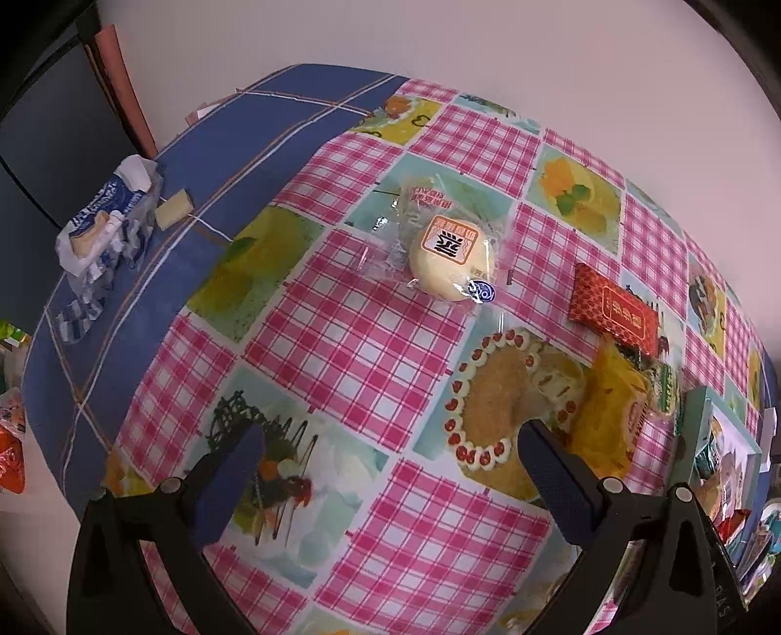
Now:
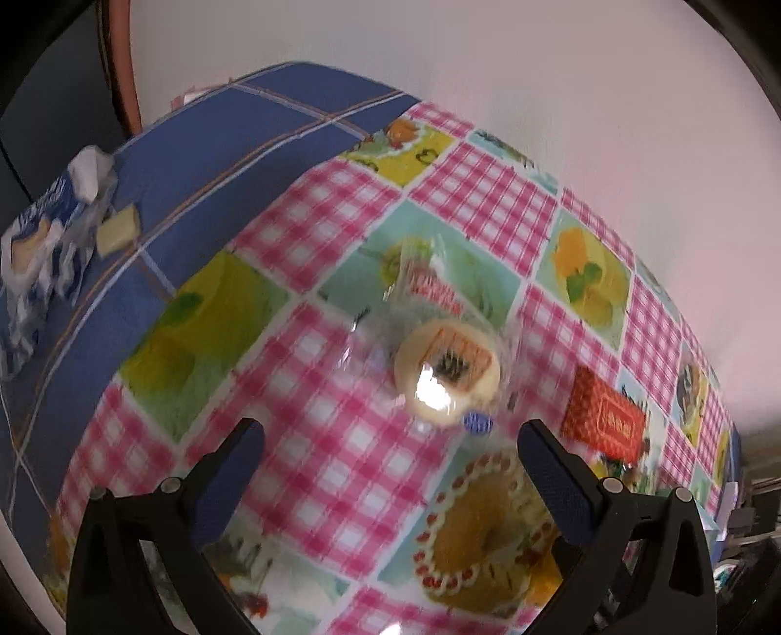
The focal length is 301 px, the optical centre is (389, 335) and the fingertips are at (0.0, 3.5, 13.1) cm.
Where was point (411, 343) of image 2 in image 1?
[417, 237]
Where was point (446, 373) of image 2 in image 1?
[444, 248]
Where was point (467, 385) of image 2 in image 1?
[464, 256]
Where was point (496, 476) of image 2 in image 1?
[512, 350]
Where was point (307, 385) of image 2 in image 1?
[342, 285]
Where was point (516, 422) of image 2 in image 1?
[523, 304]
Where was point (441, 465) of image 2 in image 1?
[460, 338]
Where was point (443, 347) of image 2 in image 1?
[439, 229]
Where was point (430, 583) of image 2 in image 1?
[463, 455]
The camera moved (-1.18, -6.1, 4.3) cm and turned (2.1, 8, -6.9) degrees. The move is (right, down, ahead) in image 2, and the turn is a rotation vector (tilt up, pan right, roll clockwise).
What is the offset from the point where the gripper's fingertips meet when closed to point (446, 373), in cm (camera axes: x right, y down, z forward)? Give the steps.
In image 1: (444, 248)
Lens distortion: small
Corrected for the turn = (444, 248) rotated by (-2.1, -8, 6.9) degrees = (410, 266)
Parallax in y = 266 − 373 = -107 px
Pixels from centre = 266 − 335 = -69 px
Depth = (focal length × move down − pixels from centre × move ahead) / parallax = (301 × (-6.1) − (-69) × 4.3) / (-107) = (-1836.1 − (-296.7)) / (-107) = -1539.4 / (-107) = 14.4 cm
Right of the camera = (x − centre x) × depth / focal length = (446 − 389) × 14.4 / 301 = 2.7 cm
Down from the camera = (y − centre y) × depth / focal length = (373 − 335) × 14.4 / 301 = 1.8 cm
Offset = (right, down, depth) − fingertips = (2.7, 1.8, 14.4) − (0.0, 3.5, 13.1) = (2.7, -1.7, 1.3) cm
Between the fingers? no
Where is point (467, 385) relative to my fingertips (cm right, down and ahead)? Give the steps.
In image 1: (464, 256)
Lens distortion: small
Corrected for the turn = (464, 256) rotated by (-2.1, -8, 6.9) degrees = (428, 276)
Parallax in y = 276 − 385 = -109 px
Pixels from centre = 276 − 335 = -59 px
Depth = (focal length × move down − pixels from centre × move ahead) / parallax = (301 × (-6.1) − (-59) × 4.3) / (-109) = (-1836.1 − (-253.7)) / (-109) = -1582.4 / (-109) = 14.5 cm
Right of the camera = (x − centre x) × depth / focal length = (467 − 389) × 14.5 / 301 = 3.8 cm
Down from the camera = (y − centre y) × depth / focal length = (385 − 335) × 14.5 / 301 = 2.4 cm
Offset = (right, down, depth) − fingertips = (3.8, 2.4, 14.5) − (0.0, 3.5, 13.1) = (3.8, -1.1, 1.4) cm
Between the fingers? no
